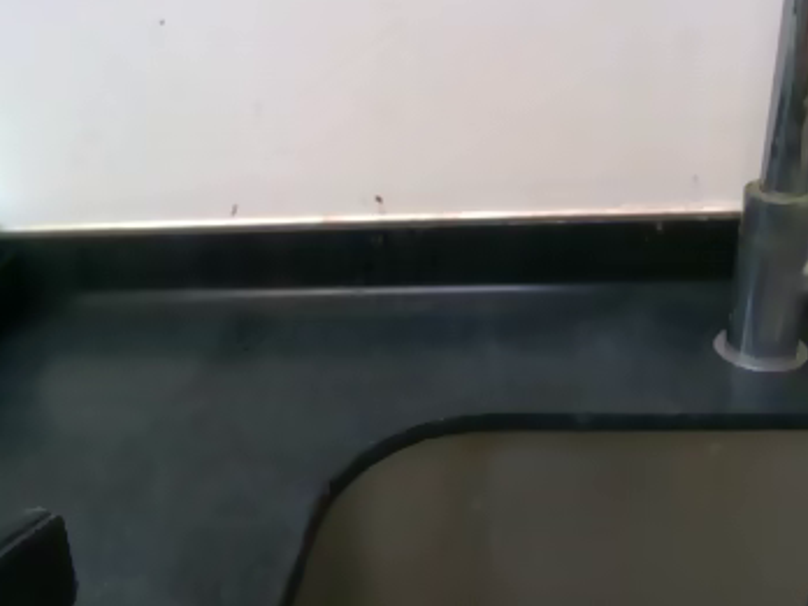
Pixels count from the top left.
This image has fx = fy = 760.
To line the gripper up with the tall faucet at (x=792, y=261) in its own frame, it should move 17.3 centimetres right and 8.7 centimetres down.
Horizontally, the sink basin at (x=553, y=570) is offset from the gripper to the right.
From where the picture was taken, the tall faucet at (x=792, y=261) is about 38.4 centimetres away.
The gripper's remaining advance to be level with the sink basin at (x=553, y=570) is 22.5 centimetres.
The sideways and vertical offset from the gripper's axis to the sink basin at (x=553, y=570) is 5.7 centimetres right and 24.7 centimetres down.
